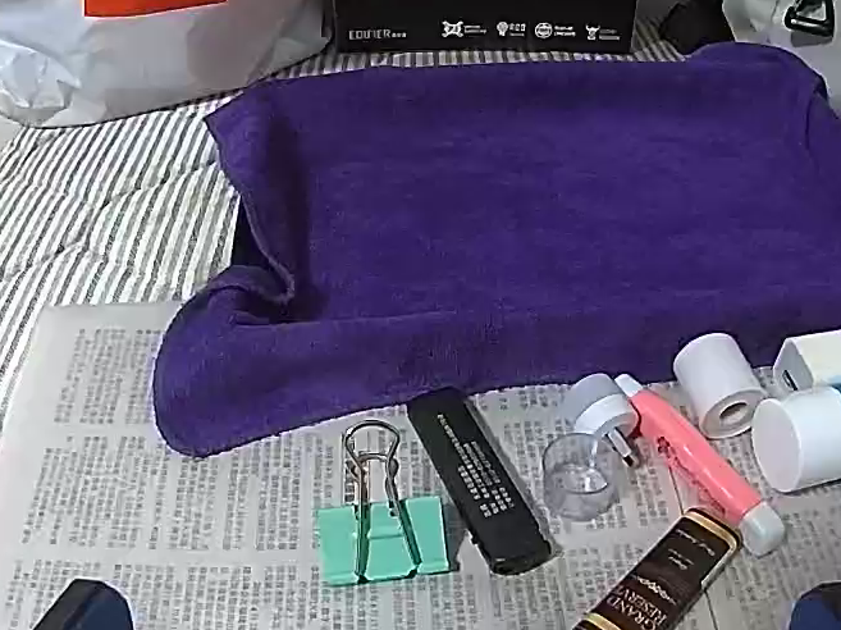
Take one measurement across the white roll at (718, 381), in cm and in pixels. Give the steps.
Physical span ~ 4.2 cm
Edge pixels: (698, 338), (742, 434)
Span in the image = sqrt((742 - 698)**2 + (434 - 338)**2) = 106 px
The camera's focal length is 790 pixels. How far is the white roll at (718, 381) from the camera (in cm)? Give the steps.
Distance from the camera = focal length * physical span / span in the image = 790 * 4.2 / 106 = 31.3 cm
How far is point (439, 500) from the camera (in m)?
0.259
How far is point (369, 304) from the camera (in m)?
0.341
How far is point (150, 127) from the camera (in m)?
0.461
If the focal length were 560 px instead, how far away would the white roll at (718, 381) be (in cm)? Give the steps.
Distance from the camera = focal length * physical span / span in the image = 560 * 4.2 / 106 = 22.2 cm
